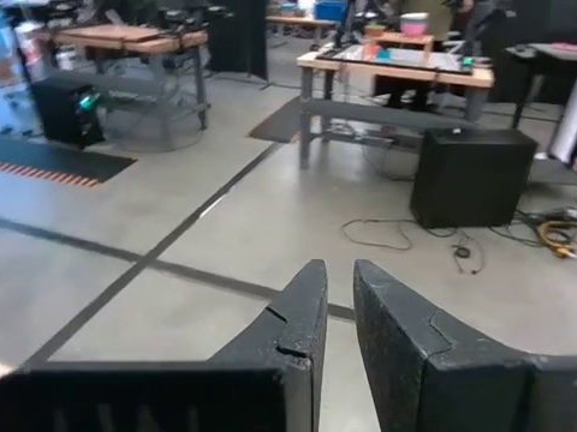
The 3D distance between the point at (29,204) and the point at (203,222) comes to 4.1 feet.
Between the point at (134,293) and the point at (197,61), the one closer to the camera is the point at (134,293).
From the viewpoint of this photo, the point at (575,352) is 5.6 feet away.
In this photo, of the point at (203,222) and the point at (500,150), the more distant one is the point at (203,222).
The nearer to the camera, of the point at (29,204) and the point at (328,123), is the point at (29,204).
